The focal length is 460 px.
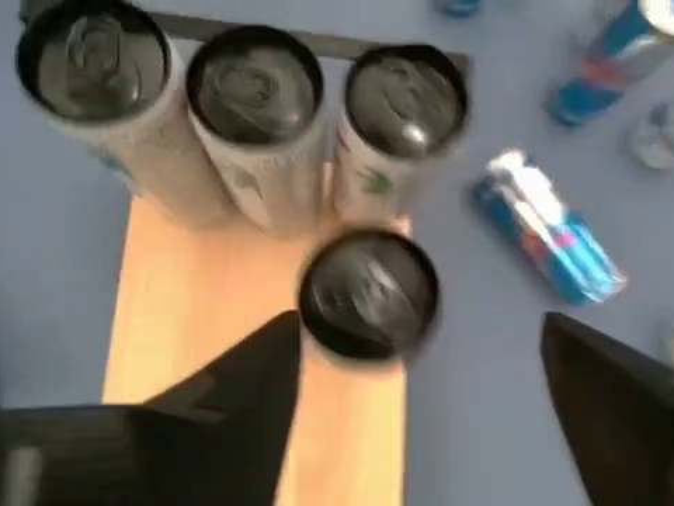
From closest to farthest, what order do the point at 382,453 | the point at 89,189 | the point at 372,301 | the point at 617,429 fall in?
the point at 617,429
the point at 372,301
the point at 382,453
the point at 89,189

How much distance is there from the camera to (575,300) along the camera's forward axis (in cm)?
34.4

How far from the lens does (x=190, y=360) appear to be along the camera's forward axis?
0.998ft

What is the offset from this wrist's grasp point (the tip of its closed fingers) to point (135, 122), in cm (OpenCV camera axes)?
(-9.3, -6.5, 6.1)

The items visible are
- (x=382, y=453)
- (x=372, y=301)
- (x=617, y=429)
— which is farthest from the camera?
(x=382, y=453)

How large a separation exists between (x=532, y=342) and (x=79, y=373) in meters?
0.335

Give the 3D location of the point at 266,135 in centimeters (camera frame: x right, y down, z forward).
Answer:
(-2.5, -4.3, 16.9)

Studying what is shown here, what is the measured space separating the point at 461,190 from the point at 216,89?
25.9cm

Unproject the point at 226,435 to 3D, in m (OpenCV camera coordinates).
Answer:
(-0.015, 0.025, 0.065)

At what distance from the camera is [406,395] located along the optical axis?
1.122 feet

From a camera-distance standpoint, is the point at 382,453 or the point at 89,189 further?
the point at 89,189

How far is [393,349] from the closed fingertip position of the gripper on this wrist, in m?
0.043

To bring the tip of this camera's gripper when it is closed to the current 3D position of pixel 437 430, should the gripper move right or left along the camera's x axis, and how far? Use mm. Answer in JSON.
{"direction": "right", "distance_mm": 54}

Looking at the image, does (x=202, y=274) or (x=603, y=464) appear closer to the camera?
(x=603, y=464)

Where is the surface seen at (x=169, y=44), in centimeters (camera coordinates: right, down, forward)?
(-6.0, -7.6, 17.2)

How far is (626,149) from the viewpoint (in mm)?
398

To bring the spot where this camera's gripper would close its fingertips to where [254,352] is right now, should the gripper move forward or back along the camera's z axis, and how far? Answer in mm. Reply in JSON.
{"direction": "back", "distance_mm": 26}

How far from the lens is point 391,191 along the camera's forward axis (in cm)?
21.6

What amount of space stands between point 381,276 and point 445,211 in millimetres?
240

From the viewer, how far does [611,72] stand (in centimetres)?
33.1

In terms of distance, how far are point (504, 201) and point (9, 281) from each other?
365 millimetres

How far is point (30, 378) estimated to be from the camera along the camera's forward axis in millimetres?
327

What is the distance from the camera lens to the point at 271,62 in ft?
0.557

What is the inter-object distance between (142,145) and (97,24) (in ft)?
0.141

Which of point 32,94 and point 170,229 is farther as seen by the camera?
point 170,229

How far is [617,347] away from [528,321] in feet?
0.981

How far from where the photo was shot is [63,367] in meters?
0.330
